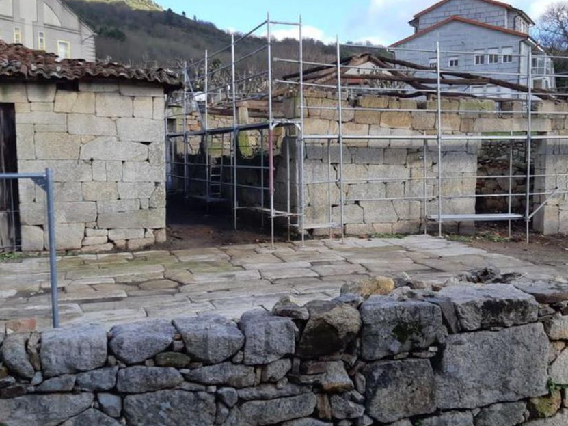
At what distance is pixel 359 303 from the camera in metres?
4.19

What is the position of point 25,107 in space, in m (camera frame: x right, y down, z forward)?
(-3.89, -1.59, 10.12)

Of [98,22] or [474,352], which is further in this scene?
[98,22]

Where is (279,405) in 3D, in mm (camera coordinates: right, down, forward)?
(-27, 1155, 3928)

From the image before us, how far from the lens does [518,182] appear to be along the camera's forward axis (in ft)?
45.7

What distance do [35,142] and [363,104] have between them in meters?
5.49

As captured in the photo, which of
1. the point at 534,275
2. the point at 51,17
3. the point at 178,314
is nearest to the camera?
the point at 178,314

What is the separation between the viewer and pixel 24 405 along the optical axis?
3623mm

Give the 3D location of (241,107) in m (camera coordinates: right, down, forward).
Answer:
(-0.94, -2.37, 14.62)

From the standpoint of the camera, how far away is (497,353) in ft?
14.2

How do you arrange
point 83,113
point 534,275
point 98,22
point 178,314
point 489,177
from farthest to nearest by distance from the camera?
point 98,22 → point 489,177 → point 83,113 → point 534,275 → point 178,314

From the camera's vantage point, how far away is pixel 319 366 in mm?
3971

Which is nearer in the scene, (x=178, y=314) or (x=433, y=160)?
(x=178, y=314)

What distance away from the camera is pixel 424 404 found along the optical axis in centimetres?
419

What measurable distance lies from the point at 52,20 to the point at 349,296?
33403 millimetres

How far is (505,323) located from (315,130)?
734 cm

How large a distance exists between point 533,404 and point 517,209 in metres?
10.3

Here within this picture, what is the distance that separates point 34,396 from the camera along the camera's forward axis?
364 centimetres

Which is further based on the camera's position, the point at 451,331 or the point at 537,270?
the point at 537,270

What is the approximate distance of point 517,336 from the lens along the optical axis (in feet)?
14.3

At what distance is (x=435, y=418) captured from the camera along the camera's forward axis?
4.25 meters

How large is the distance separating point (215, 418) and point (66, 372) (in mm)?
874

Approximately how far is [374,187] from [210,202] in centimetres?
429
